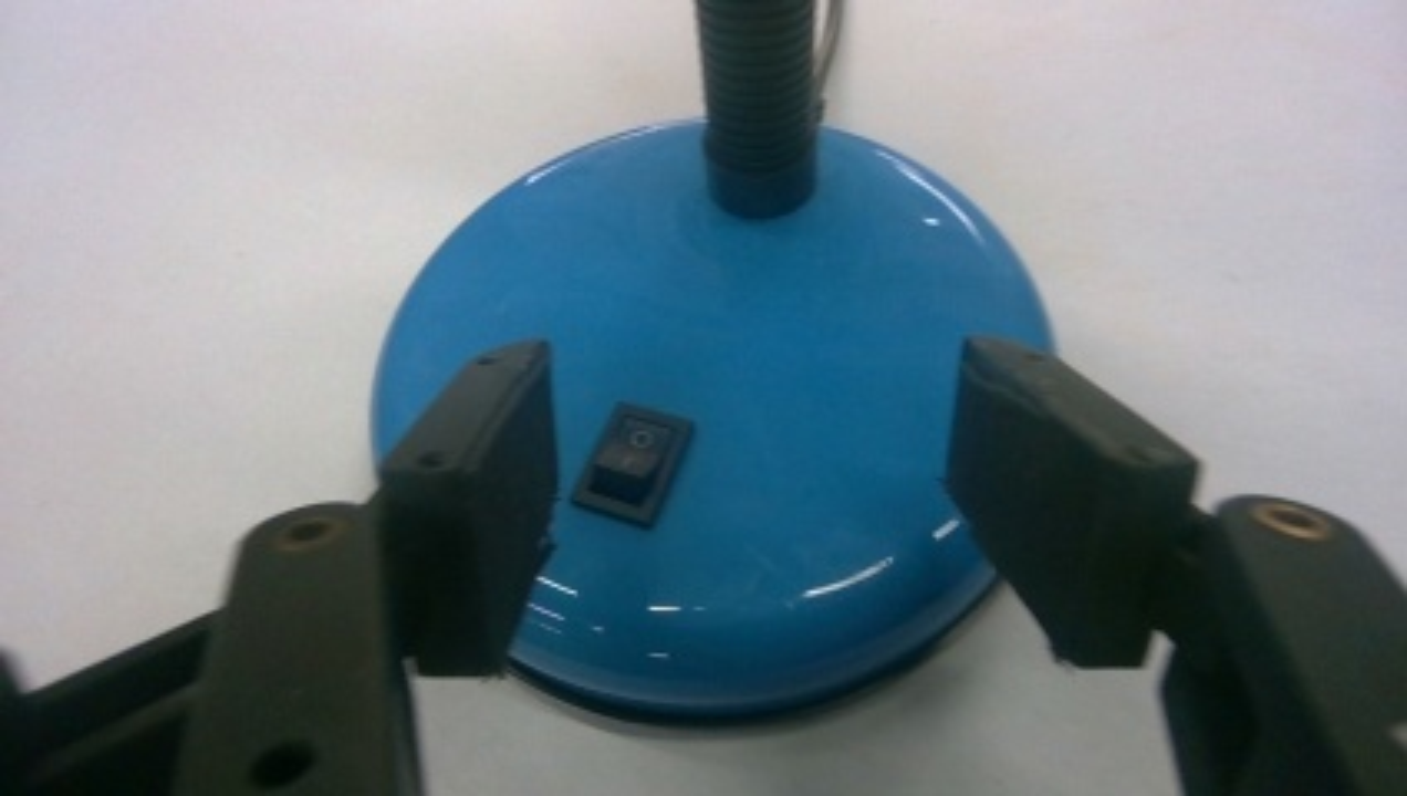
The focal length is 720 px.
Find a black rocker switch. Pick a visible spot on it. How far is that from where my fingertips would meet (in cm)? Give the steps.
Where the fingertips would meet: at (758, 452), depth: about 11.2 cm
Black rocker switch: at (628, 475), depth: about 12.0 cm
Forward = object depth - fingertip depth = 12.0 - 11.2 = 0.8 cm
Right of the fingertips: about -2.1 cm
Down from the fingertips: about 0.4 cm
Distance = sqrt(forward^2 + right^2 + down^2) = sqrt(0.8^2 + (-2.1)^2 + 0.4^2) = 2.3 cm
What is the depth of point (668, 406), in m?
0.13
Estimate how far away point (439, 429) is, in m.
0.08
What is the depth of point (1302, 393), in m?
0.15
